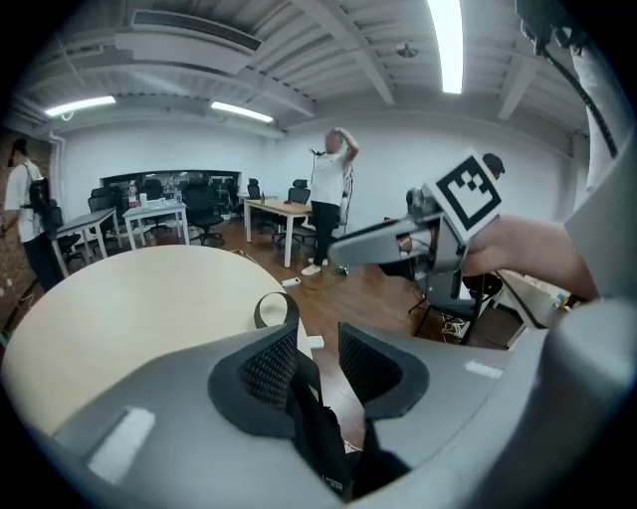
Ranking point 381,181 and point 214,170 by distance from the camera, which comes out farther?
Point 214,170.
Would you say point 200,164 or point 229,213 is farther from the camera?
Point 229,213.
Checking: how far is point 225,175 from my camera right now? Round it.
3.4 m.
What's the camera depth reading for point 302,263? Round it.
2.1 m.
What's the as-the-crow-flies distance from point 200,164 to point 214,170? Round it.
0.4 m.
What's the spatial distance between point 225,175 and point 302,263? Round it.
3.5 m.
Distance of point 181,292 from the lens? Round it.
0.3 m.
